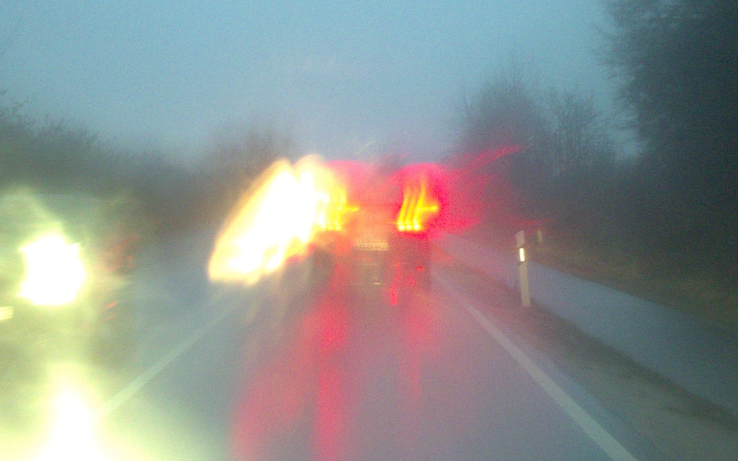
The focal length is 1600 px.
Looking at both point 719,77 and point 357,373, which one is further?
point 719,77

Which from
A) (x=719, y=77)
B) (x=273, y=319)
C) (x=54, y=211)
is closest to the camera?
(x=54, y=211)

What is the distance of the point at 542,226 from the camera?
74.6 feet

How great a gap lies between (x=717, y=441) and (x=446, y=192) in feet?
36.5

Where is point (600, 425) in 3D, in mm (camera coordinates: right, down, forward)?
(1540, 1289, 10598)

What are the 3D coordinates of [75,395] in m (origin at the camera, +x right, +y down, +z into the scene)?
(-2.85, 1.59, 15.53)

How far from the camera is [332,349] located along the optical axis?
2175cm

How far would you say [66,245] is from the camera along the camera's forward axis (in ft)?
51.4

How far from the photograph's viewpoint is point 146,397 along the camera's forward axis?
1258 cm

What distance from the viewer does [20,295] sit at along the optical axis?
1550cm

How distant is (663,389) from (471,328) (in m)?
7.79

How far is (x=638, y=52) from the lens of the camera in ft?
117

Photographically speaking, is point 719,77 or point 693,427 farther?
point 719,77

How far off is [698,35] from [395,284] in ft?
42.5

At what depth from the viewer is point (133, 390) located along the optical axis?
1225 cm

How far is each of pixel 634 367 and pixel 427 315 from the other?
21.0 ft

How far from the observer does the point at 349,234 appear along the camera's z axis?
21.7m

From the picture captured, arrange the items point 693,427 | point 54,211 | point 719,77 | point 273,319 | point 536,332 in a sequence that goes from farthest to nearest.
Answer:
point 719,77 → point 273,319 → point 536,332 → point 54,211 → point 693,427

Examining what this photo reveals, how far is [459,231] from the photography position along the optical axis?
21.8 metres

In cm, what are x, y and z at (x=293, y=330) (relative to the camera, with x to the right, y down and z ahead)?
(-102, 134, 2163)

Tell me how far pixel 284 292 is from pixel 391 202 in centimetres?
189

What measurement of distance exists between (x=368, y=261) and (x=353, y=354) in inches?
50.3

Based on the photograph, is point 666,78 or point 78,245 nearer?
point 78,245
